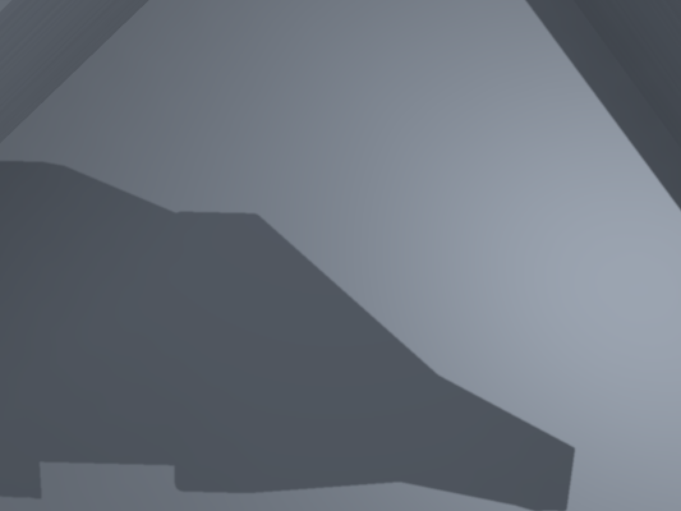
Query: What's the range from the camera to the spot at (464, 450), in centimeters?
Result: 13.9
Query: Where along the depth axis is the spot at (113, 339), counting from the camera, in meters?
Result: 0.133
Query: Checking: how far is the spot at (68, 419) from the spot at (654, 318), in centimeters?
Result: 12.1
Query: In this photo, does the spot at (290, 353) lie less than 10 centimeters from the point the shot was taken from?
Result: no
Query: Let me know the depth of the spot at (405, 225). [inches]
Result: 5.1
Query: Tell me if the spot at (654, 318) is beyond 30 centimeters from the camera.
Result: no
